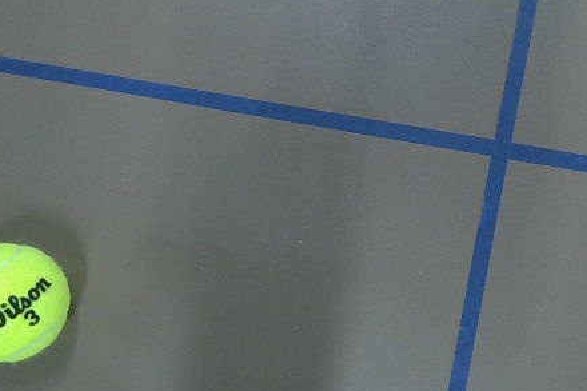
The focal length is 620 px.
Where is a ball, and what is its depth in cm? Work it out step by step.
Location: (6, 294)
Edge pixels: (4, 243), (4, 362)
Span in pixels = 362 - 243 = 119 px
True span ≈ 6.6 cm
Depth = focal length × true span / span in pixels = 620 × 6.6 / 119 = 34.4 cm
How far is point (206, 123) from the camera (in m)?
0.39
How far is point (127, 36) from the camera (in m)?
0.40
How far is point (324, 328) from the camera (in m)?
0.38
